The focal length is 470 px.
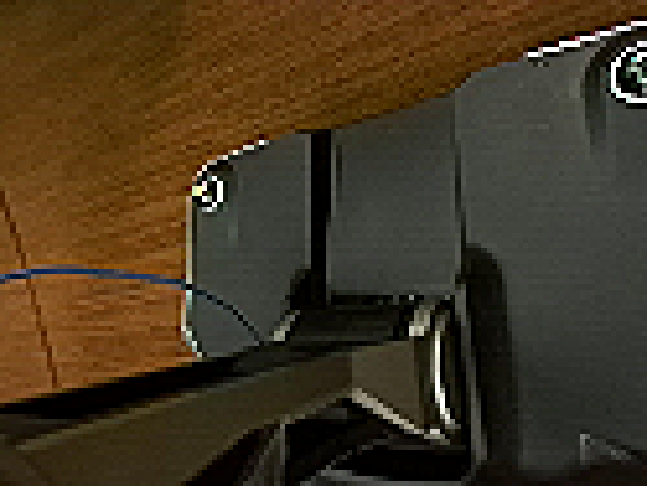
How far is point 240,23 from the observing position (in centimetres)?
89.4

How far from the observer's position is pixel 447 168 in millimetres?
532

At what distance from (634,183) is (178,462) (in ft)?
1.36

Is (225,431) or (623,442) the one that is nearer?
(225,431)

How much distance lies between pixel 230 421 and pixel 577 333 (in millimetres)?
324

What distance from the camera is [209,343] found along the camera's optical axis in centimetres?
67.7

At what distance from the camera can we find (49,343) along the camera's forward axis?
1.29 meters

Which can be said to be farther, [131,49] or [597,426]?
[131,49]

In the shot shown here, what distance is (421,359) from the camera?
37.3cm

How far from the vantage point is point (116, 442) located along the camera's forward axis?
0.18m

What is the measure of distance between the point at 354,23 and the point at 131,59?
0.57 metres

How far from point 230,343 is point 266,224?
0.17 m

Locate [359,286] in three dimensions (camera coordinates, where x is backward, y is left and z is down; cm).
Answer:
(-56.5, -4.5, 5.3)

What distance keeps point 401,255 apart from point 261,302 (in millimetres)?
196

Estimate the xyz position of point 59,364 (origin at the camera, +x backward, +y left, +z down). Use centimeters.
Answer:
(-121.7, 65.0, 30.3)

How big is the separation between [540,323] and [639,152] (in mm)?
176

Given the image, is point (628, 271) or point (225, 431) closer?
point (225, 431)

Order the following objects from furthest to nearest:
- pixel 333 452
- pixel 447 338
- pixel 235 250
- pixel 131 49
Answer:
pixel 131 49 → pixel 235 250 → pixel 447 338 → pixel 333 452

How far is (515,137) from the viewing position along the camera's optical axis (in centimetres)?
45.2

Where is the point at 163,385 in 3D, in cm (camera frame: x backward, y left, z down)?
(-26.4, 8.7, 7.8)

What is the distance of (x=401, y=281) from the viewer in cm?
53.2

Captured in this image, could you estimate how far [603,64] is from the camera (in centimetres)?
41.5

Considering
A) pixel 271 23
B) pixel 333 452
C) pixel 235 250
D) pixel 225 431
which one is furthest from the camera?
pixel 271 23
